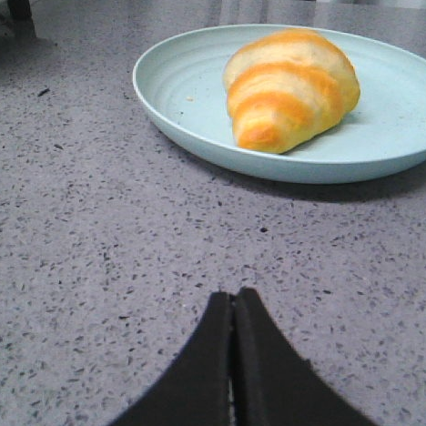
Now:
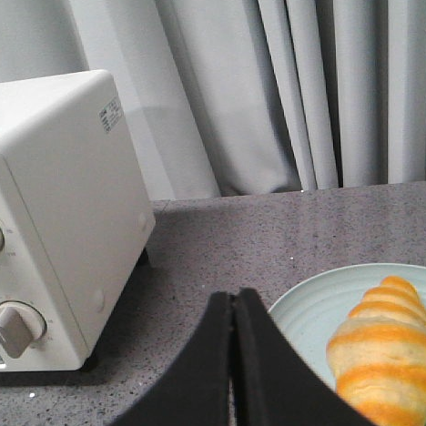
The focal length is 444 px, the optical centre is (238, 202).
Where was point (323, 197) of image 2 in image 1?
[246, 0]
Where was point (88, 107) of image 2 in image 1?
out of view
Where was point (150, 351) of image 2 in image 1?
[17, 75]
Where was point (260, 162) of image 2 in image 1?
out of view
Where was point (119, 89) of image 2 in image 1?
out of view
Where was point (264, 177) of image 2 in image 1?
out of view
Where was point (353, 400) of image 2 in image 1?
[244, 95]
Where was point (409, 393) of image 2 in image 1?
[304, 90]
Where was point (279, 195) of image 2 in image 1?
out of view
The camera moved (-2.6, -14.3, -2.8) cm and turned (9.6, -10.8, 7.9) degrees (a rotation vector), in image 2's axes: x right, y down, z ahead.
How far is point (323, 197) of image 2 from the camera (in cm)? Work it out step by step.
Match in image 1: (246, 0)
Lens distortion: small
With the camera's turn undone = (246, 0) rotated by (-9.6, 10.8, -7.9) degrees = (306, 77)
Parallax in y = 77 − 197 = -120 px
Pixels from centre = 77 − 202 = -125 px
Depth = (focal length × move down − pixels from centre × move ahead) / parallax = (444 × (-14.3) − (-125) × (-2.8)) / (-120) = (-6349.2 − 350) / (-120) = -6699.2 / (-120) = 55.8 cm
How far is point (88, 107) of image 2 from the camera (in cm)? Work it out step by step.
Match in image 1: out of view, so can't triangulate
Depth by eye ≈ 38.5 cm
